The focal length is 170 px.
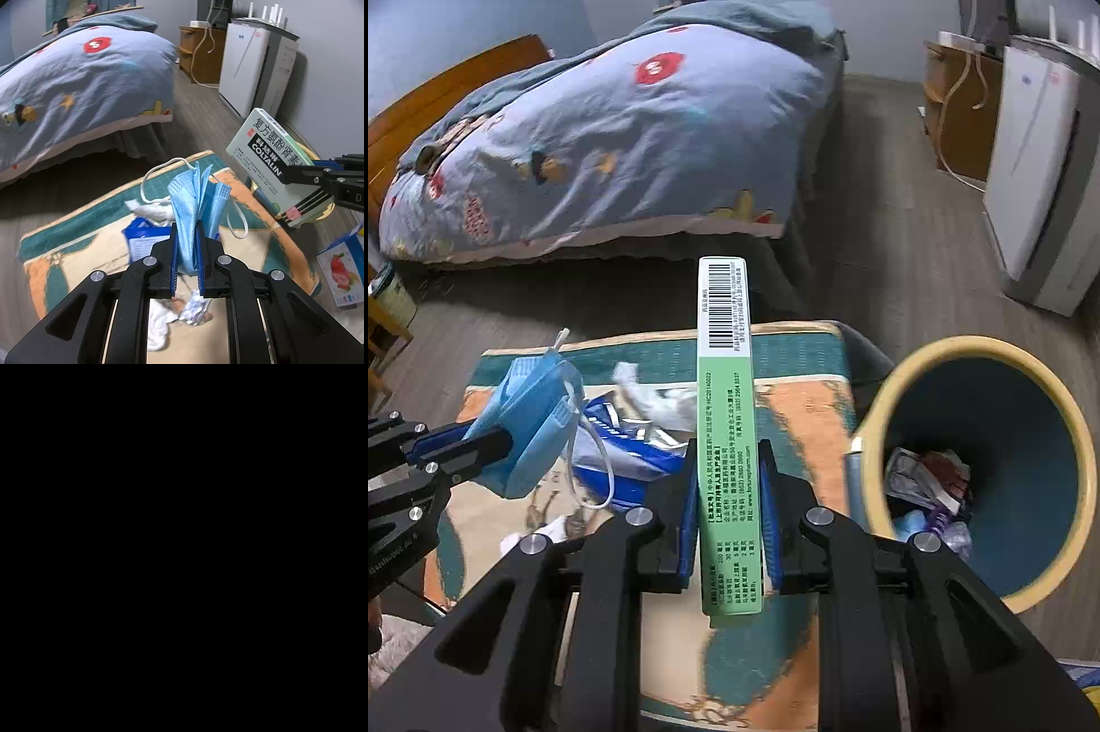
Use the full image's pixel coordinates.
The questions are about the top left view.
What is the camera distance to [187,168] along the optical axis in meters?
0.377

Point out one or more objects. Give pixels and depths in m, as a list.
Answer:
- small wooden cabinet [202,47]: 0.994 m
- blue plastic packet [146,238]: 0.235 m
- crumpled blue face mask [197,196]: 0.123 m

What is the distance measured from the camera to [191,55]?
42.91 inches

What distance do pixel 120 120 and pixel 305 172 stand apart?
1.270ft

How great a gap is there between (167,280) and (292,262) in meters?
0.302

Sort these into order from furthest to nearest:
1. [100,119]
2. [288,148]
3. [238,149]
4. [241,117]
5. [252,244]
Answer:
[241,117] → [100,119] → [252,244] → [238,149] → [288,148]

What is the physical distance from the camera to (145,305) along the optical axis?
5.0cm

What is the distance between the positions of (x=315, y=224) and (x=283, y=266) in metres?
0.471

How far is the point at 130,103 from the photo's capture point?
0.356 metres

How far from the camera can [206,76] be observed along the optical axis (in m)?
1.214

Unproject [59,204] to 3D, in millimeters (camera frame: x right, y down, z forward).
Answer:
(-493, 88, 563)

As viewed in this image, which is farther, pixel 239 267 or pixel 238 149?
pixel 238 149

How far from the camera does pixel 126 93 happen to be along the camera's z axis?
1.114 feet

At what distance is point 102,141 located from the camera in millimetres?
483

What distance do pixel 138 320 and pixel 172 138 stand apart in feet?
2.628

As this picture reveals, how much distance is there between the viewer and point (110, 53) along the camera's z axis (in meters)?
0.299

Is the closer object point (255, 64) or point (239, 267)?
point (239, 267)

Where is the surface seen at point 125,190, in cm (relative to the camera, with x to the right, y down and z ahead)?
(-11.5, 1.7, 33.8)
